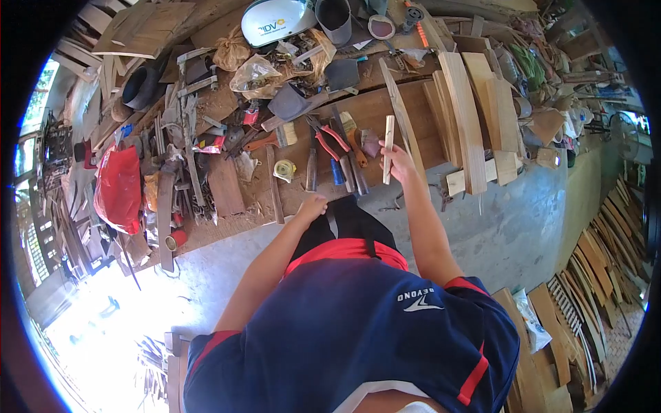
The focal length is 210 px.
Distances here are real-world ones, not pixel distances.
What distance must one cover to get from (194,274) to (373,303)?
2025 mm

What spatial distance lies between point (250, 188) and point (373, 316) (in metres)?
0.638

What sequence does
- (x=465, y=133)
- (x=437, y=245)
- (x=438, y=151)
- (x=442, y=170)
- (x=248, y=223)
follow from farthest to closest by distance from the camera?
1. (x=442, y=170)
2. (x=248, y=223)
3. (x=438, y=151)
4. (x=465, y=133)
5. (x=437, y=245)

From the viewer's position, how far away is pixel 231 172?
0.668m

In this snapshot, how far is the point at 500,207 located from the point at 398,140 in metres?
1.373

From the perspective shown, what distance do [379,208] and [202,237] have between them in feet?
3.430

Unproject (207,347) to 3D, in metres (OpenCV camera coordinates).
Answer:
(-0.167, 0.177, 0.199)

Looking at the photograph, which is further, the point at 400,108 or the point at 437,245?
the point at 400,108

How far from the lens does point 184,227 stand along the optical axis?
0.764 meters

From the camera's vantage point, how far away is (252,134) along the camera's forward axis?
644mm

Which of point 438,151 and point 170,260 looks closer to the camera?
point 438,151

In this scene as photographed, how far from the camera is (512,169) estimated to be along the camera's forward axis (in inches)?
21.67

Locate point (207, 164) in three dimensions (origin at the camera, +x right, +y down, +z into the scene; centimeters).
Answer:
(-45.9, -17.6, 65.4)

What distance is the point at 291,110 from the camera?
59.2 cm

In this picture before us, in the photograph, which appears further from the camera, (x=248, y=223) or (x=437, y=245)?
(x=248, y=223)

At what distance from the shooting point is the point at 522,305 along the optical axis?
4.617 ft

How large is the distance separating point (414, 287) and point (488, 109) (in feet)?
2.145

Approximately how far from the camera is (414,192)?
1.618ft

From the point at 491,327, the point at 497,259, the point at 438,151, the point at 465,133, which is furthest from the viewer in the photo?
the point at 497,259

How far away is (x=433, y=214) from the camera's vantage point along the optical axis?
1.469 ft

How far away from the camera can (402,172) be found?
0.529 m

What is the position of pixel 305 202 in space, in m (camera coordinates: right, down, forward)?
(-0.081, -0.030, 0.580)

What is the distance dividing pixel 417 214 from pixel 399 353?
35.4 cm
